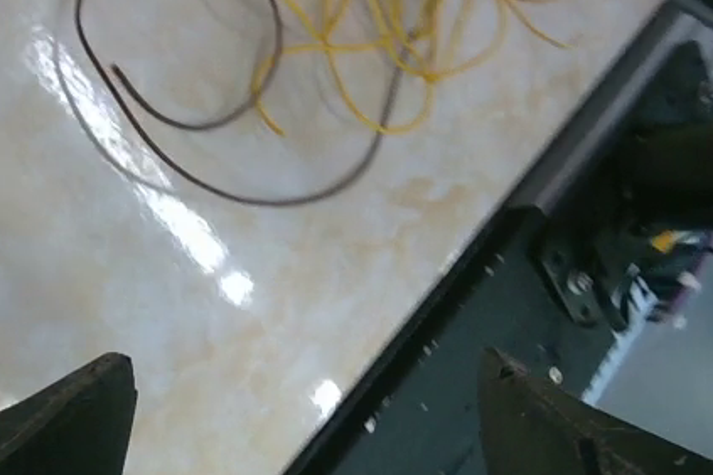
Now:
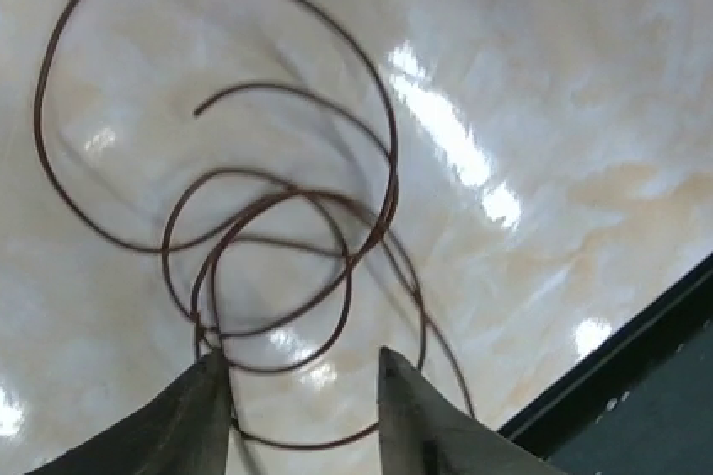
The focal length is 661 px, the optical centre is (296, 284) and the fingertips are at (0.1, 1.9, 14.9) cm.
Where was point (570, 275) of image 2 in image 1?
[393, 255]
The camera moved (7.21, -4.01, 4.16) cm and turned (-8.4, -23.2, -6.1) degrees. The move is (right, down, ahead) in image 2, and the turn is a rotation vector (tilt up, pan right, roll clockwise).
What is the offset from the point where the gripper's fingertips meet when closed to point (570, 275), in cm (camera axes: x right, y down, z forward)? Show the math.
Same point in image 1: (393, 255)
Lens distortion: small
Corrected for the turn = (393, 255) rotated by (8.4, 23.2, 6.1) degrees = (716, 171)
Shift in x = 716 - 570 = 146 px
Pixels from centre = 716 - 296 = 420 px
Depth = (focal length * move right - pixels from centre * move ahead) / shift = (661 * 7.21 - 420 * 4.16) / 146 = (4765.81 - 1747.2) / 146 = 3018.61 / 146 = 20.7 cm
Right of the camera = (x - centre x) * depth / focal length = (570 - 296) * 20.7 / 661 = 8.6 cm
Down from the camera = (y - centre y) * depth / focal length = (275 - 284) * 20.7 / 661 = -0.3 cm
Offset = (right, down, depth) - fingertips = (8.6, -0.3, 20.7) - (0.1, 1.9, 14.9) = (8.5, -2.2, 5.8) cm
Would closing now pinch that exact spot? no
